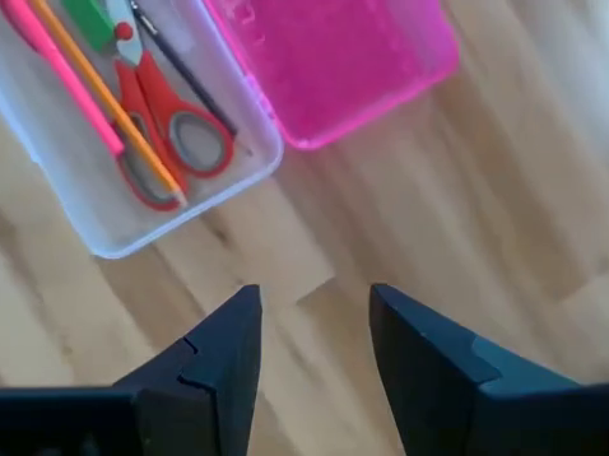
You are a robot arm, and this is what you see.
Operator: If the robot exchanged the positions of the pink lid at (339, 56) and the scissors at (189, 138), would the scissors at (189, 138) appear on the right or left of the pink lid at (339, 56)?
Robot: Right
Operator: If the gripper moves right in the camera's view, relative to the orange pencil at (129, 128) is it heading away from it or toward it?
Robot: Away from it
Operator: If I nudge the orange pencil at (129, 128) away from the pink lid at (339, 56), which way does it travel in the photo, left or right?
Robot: Left
